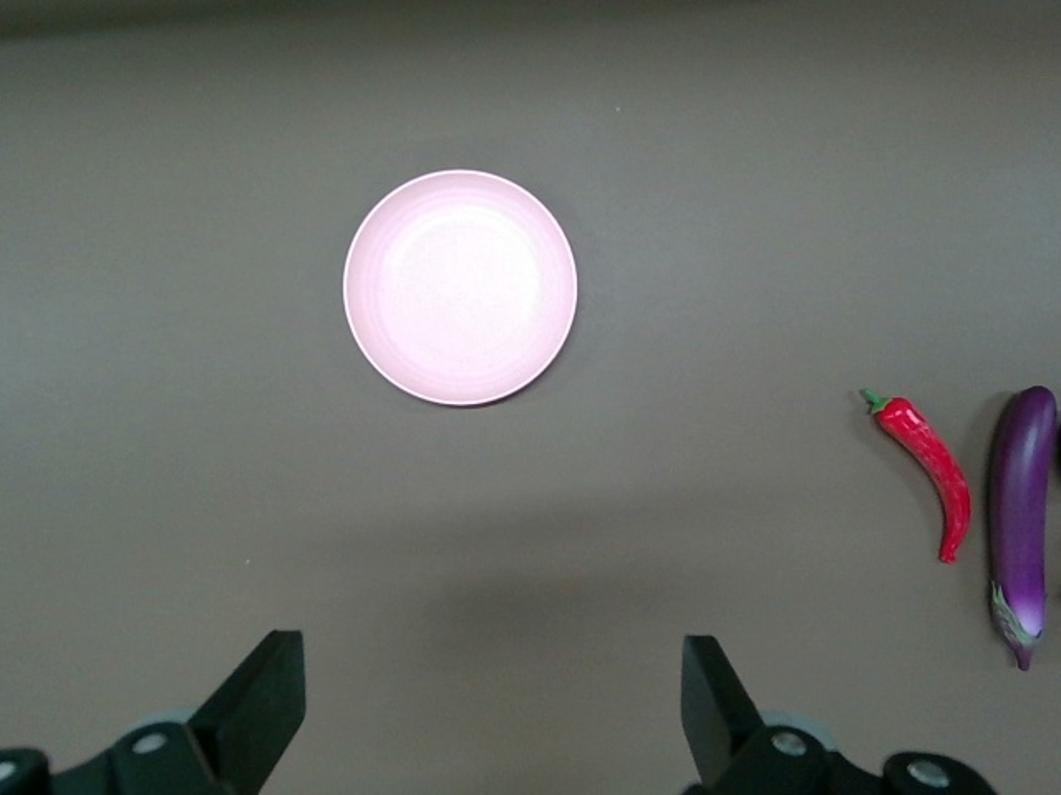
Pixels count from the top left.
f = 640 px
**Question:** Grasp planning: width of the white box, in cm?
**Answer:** no white box visible

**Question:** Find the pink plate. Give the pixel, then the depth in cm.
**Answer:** (461, 287), 56.3 cm

